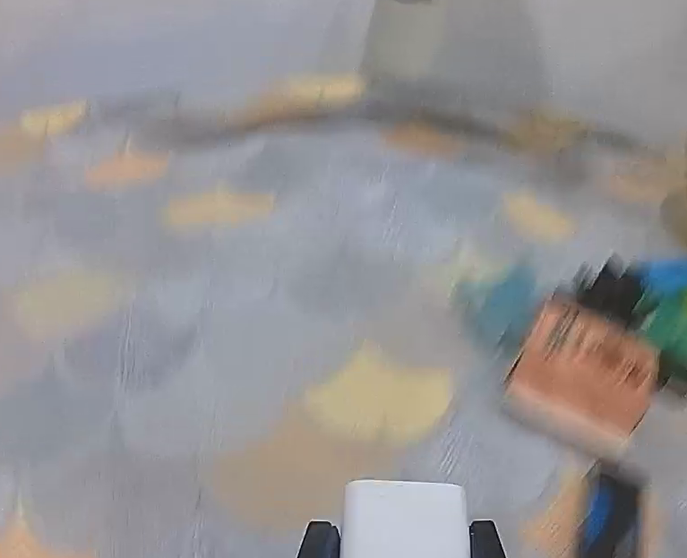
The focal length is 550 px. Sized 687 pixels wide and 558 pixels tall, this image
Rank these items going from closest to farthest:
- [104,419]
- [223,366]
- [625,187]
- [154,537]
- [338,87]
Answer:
[154,537], [104,419], [223,366], [338,87], [625,187]

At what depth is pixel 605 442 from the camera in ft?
0.625

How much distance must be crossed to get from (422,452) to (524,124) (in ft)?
0.957

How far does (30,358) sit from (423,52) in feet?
0.949

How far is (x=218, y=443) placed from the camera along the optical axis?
177 mm

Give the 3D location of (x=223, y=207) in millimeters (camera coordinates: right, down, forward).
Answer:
(-64, -40, 290)

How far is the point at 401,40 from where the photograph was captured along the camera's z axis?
0.337 meters

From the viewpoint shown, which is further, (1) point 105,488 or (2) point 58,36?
(2) point 58,36

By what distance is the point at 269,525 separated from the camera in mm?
154

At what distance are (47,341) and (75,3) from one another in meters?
0.296

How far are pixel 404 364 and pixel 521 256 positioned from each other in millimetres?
110

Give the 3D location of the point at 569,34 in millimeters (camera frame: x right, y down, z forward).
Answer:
(184, -222, 418)

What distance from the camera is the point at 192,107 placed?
341 millimetres

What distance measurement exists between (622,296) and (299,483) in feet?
0.579

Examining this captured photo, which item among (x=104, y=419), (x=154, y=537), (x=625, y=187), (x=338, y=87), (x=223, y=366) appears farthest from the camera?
(x=625, y=187)

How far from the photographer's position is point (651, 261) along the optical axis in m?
0.312

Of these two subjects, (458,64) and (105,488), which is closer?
(105,488)

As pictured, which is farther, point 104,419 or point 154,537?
point 104,419

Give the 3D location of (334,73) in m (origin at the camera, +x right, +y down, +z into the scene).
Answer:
(-0.010, -0.166, 0.423)

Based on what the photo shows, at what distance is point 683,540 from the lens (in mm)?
155

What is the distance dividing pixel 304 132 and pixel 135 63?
0.171m

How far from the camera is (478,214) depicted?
30.2cm

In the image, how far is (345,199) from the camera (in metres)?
0.294
